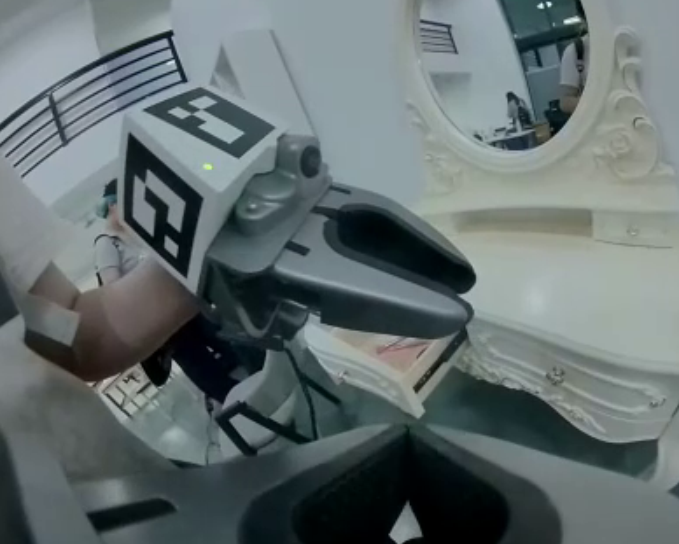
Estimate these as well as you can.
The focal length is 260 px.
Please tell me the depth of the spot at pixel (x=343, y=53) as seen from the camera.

35.3 inches.

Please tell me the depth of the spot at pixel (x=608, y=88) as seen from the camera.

11.8 inches.

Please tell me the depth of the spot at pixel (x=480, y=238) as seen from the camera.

25.4 inches.

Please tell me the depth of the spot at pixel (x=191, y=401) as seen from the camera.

92.5 inches.

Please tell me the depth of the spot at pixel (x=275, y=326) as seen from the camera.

6.2 inches.

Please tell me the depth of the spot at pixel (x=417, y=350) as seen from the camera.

23.5 inches.

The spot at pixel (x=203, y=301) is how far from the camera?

5.4 inches.

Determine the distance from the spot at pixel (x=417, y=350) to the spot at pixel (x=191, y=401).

102.9 inches.

